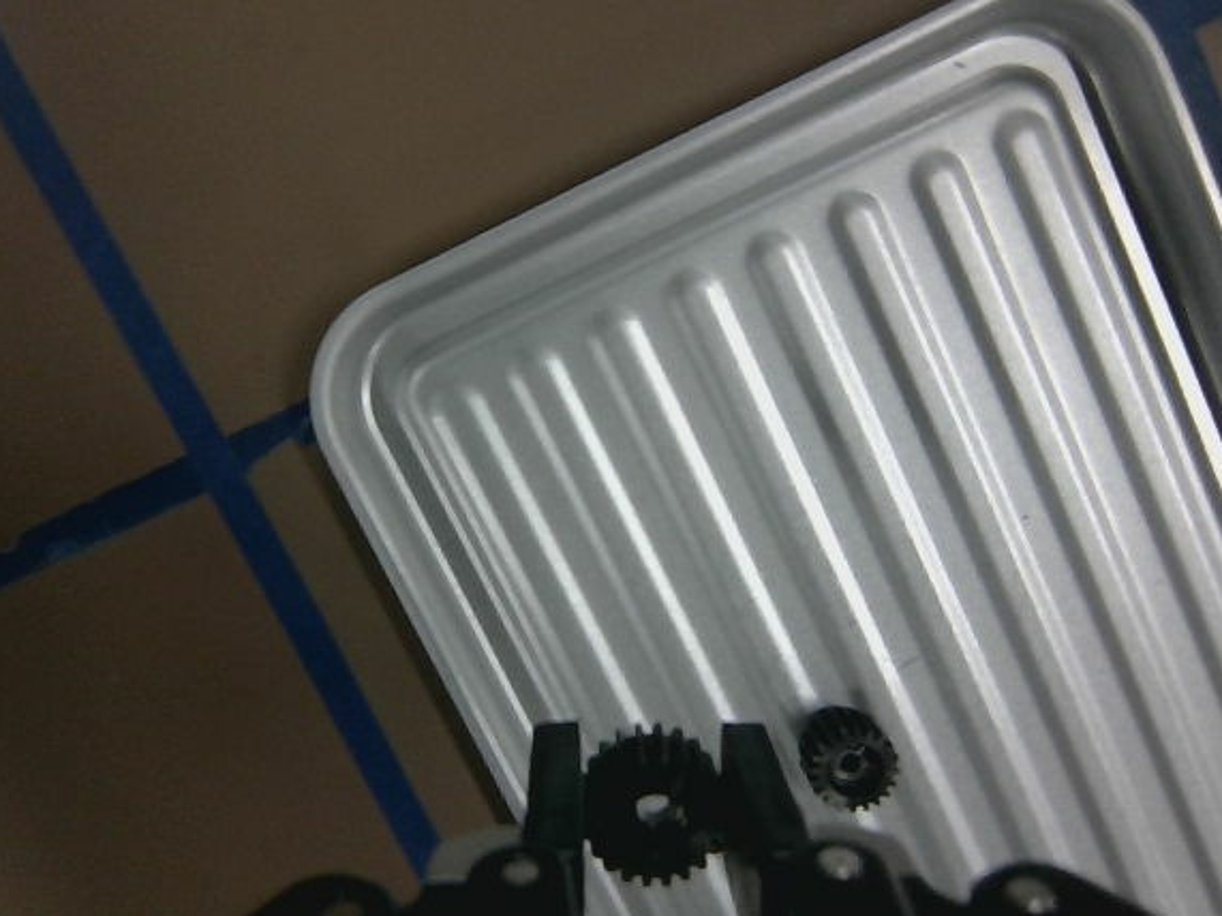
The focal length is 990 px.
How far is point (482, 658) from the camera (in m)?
0.23
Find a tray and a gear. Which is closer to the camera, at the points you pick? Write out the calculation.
Tray: pixel (852, 401), depth ≈ 22.7 cm
Gear: pixel (647, 782), depth ≈ 15.3 cm
Comparison: 15.3 < 22.7
Closer to the camera: gear
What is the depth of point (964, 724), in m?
0.24
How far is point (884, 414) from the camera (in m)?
0.23
